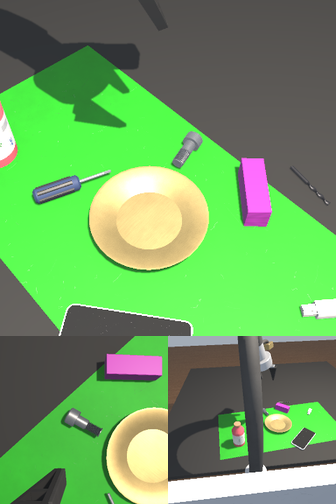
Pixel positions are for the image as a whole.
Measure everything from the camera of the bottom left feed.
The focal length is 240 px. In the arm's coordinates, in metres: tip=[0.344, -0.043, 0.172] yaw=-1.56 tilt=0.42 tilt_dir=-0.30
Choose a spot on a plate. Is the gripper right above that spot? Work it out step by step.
Plate: pixel (151, 455)
Going straight down, the gripper lands at: (96, 447)
Offset right in the picture: about 0.085 m
Offset up in the picture: about -0.014 m
Picture right, in the arm's axes = (cos(yaw), sin(yaw)) = (cos(-1.56), sin(-1.56)) = (0.011, -1.000)
Picture up, in the arm's axes = (-sin(yaw), cos(yaw)) = (1.000, 0.011)
Move = offset right * picture right + offset up * picture up = 0.085 * (0.011, -1.000) + (-0.014) * (1.000, 0.011) = (-0.013, -0.085) m
Goal = tip + move = (0.344, -0.043) + (-0.013, -0.085) = (0.331, -0.128) m
Length of the move = sqrt((-0.013)^2 + (-0.085)^2) = 0.086 m
Lined up (within 0.02 m)? 0.086 >= 0.02, so no
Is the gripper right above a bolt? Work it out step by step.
Bolt: pixel (81, 422)
Going straight down, the gripper lands at: (96, 447)
Offset right in the picture: about -0.022 m
Offset up in the picture: about 0.038 m
Picture right, in the arm's axes = (cos(yaw), sin(yaw)) = (cos(-1.56), sin(-1.56)) = (0.011, -1.000)
Picture up, in the arm's axes = (-sin(yaw), cos(yaw)) = (1.000, 0.011)
Move = offset right * picture right + offset up * picture up = -0.022 * (0.011, -1.000) + 0.038 * (1.000, 0.011) = (0.038, 0.022) m
Goal = tip + move = (0.344, -0.043) + (0.038, 0.022) = (0.382, -0.021) m
Length of the move = sqrt(0.038^2 + 0.022^2) = 0.044 m
Lined up (within 0.02 m)? 0.044 >= 0.02, so no
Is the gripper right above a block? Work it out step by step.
Block: pixel (133, 367)
Going straight down, the gripper lands at: (96, 447)
Offset right in the picture: about 0.052 m
Offset up in the picture: about 0.115 m
Picture right, in the arm's axes = (cos(yaw), sin(yaw)) = (cos(-1.56), sin(-1.56)) = (0.011, -1.000)
Picture up, in the arm's axes = (-sin(yaw), cos(yaw)) = (1.000, 0.011)
Move = offset right * picture right + offset up * picture up = 0.052 * (0.011, -1.000) + 0.115 * (1.000, 0.011) = (0.116, -0.051) m
Goal = tip + move = (0.344, -0.043) + (0.116, -0.051) = (0.460, -0.094) m
Length of the move = sqrt(0.116^2 + (-0.051)^2) = 0.127 m
Lined up (within 0.02 m)? 0.127 >= 0.02, so no
